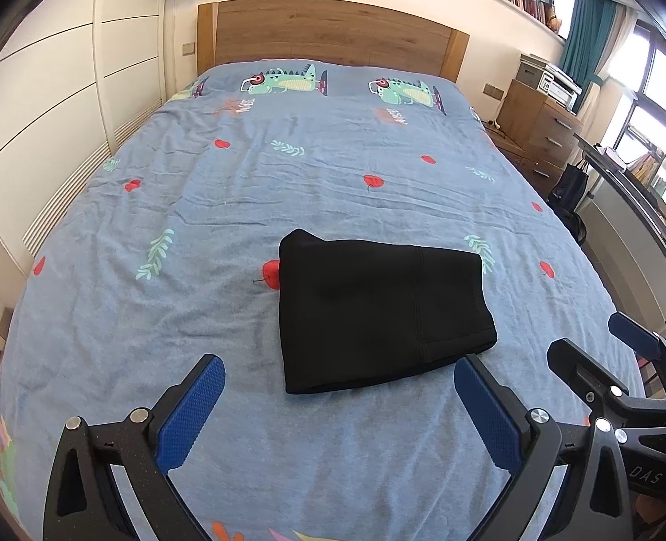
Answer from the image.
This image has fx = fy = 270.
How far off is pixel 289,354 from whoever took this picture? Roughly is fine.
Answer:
10 in
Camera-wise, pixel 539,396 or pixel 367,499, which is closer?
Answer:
pixel 367,499
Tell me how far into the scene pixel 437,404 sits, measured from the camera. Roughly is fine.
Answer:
10 in
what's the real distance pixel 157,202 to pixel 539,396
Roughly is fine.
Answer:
27 in
